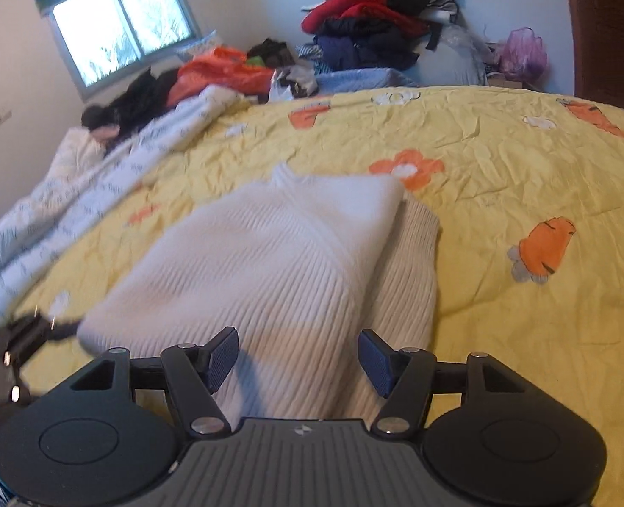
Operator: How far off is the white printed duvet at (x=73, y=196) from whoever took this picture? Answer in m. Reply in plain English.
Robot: From where the picture was taken, the white printed duvet at (x=73, y=196) is about 0.578 metres away.
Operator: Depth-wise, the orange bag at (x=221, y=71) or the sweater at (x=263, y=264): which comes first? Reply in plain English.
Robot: In this photo, of the orange bag at (x=221, y=71) and the sweater at (x=263, y=264), the one closer to the camera is the sweater.
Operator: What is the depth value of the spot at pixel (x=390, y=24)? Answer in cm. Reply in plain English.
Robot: The spot at pixel (x=390, y=24) lies at roughly 128.4 centimetres from the camera.
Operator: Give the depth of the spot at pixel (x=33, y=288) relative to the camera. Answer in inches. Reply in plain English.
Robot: The range from the camera to the spot at pixel (x=33, y=288) is 18.0 inches.
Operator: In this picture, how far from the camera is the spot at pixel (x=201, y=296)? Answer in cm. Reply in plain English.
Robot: Looking through the camera, the spot at pixel (x=201, y=296) is about 20.2 centimetres away.
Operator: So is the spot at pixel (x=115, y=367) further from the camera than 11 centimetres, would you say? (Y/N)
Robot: N
